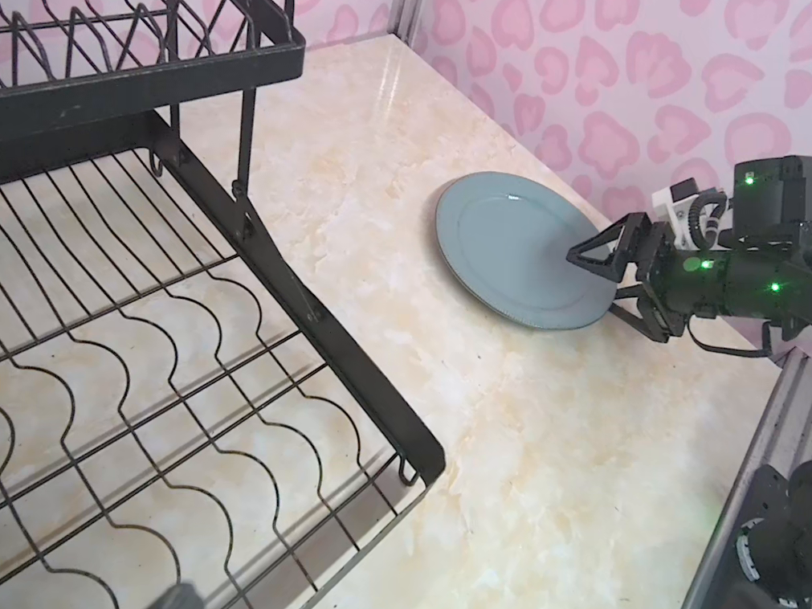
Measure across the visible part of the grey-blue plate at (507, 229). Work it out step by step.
Real size ≈ 22.6 cm
Edges: (436, 207), (612, 295)
Apparent size = √((612 − 436)² + (295 − 207)²) = 197 px
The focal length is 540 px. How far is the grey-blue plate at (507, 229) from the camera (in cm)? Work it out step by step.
Depth = focal length × real size ÷ apparent size = 540 × 22.6 ÷ 197 = 61.9 cm
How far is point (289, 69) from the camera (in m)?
0.286
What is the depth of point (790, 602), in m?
0.450
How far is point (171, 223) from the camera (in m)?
0.471
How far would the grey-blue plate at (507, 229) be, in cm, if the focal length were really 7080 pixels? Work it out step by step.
Depth = focal length × real size ÷ apparent size = 7080 × 22.6 ÷ 197 = 812.2 cm
